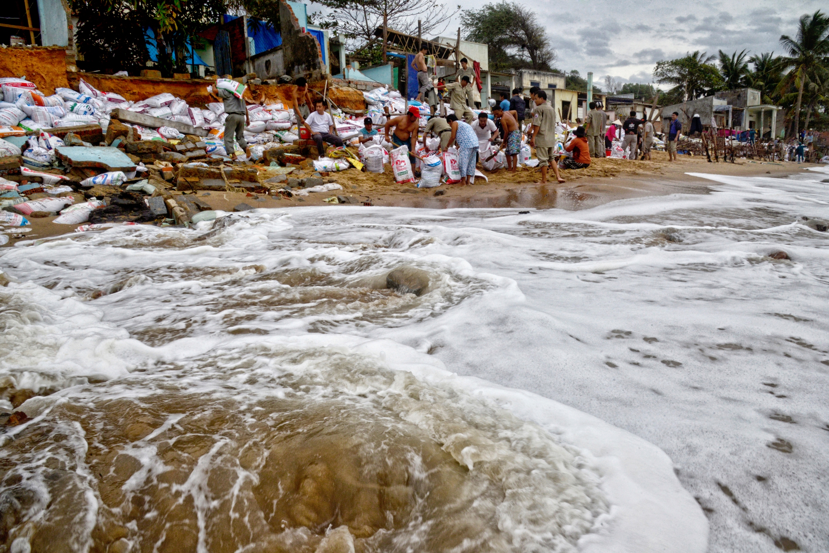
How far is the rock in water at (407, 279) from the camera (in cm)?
296.5
